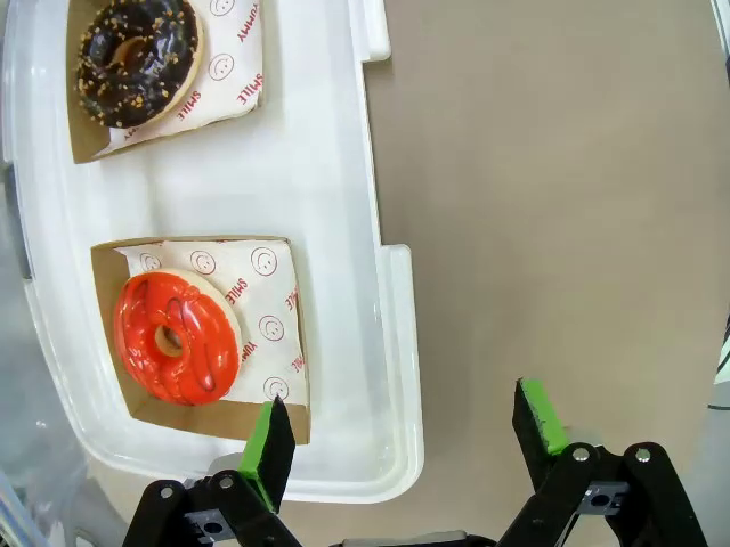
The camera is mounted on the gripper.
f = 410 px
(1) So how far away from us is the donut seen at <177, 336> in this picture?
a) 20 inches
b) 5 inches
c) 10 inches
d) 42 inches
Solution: c) 10 inches
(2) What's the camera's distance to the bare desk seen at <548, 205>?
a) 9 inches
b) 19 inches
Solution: a) 9 inches
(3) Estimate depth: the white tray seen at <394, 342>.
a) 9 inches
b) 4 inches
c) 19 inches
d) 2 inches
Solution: a) 9 inches
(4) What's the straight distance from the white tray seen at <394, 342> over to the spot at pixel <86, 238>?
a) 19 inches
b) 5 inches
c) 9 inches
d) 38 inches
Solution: c) 9 inches
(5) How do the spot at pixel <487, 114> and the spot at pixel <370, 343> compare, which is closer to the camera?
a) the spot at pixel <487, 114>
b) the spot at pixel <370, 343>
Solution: a) the spot at pixel <487, 114>
